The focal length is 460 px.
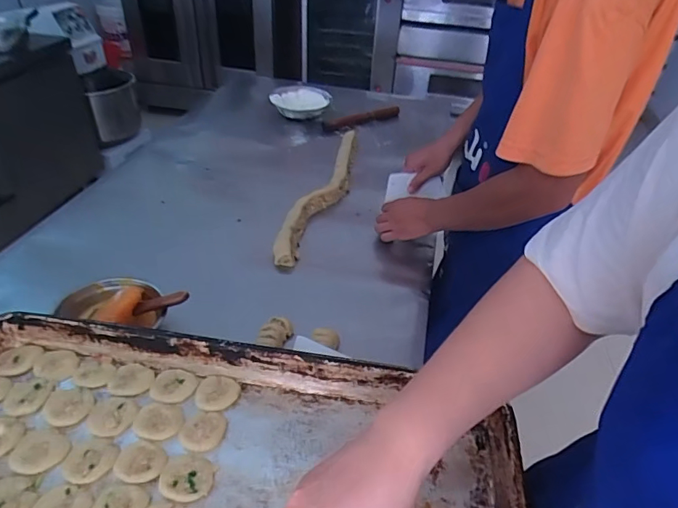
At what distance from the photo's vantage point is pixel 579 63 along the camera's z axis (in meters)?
0.52

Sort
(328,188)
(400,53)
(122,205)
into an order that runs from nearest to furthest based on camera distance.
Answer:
1. (122,205)
2. (328,188)
3. (400,53)

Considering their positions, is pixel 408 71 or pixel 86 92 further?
pixel 408 71

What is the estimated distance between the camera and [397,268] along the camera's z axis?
2.949 feet

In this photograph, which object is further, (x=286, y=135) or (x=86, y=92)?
(x=86, y=92)

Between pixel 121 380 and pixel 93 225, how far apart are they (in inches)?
20.53

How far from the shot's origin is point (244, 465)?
0.45 m

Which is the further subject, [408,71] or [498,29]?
[408,71]

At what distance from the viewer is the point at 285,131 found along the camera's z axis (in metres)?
1.39

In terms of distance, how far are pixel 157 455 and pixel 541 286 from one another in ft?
1.29

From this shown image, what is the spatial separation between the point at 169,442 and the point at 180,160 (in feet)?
2.86

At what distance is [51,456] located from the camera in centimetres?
45.8

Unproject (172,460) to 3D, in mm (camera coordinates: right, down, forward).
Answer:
(-164, 204, 457)

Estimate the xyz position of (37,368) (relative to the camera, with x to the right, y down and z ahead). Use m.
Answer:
(-0.351, 0.133, 0.539)

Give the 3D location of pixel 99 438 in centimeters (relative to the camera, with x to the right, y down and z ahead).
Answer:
(-24.4, 18.8, 47.1)

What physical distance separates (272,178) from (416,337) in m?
0.61

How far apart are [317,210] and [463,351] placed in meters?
0.73

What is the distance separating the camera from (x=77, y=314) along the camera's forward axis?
2.411ft

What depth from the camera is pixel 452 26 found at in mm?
2612

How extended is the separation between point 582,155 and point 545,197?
71mm

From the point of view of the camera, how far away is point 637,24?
525 millimetres

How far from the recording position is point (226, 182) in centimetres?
113.9

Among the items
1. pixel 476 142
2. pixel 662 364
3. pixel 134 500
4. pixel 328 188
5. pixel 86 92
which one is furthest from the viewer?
pixel 86 92
